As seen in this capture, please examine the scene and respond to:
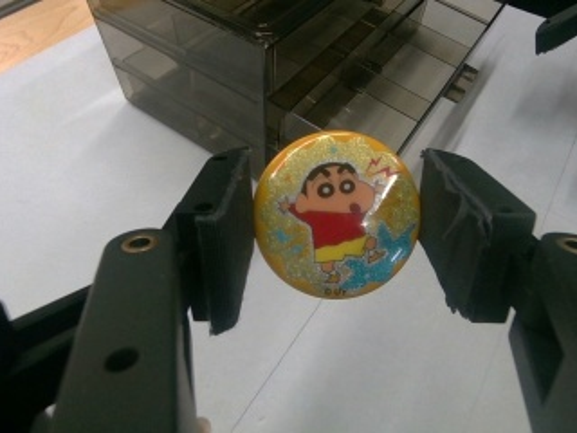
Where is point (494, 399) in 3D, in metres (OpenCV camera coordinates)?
(0.104, 0.092, 0.191)

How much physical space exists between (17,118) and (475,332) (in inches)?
13.08

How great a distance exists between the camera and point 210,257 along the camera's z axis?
77mm

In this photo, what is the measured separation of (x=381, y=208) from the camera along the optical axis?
0.09 meters

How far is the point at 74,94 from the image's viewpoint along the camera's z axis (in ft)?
0.99

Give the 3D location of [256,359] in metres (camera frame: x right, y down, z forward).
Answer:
(-0.016, 0.073, 0.199)

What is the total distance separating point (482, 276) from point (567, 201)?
0.25 m

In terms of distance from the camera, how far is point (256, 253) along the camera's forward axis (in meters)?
0.23

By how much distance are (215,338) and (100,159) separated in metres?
0.15

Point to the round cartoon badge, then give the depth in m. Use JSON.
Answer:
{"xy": [338, 215], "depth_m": 0.090}

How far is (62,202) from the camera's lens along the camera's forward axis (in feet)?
0.81

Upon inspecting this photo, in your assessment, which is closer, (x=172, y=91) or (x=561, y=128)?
(x=172, y=91)

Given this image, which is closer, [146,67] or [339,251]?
[339,251]

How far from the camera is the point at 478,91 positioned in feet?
1.06

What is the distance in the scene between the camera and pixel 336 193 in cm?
9.0

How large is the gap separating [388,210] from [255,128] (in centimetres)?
14.2

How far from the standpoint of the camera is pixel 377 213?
0.09 m

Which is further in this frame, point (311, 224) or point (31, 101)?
point (31, 101)
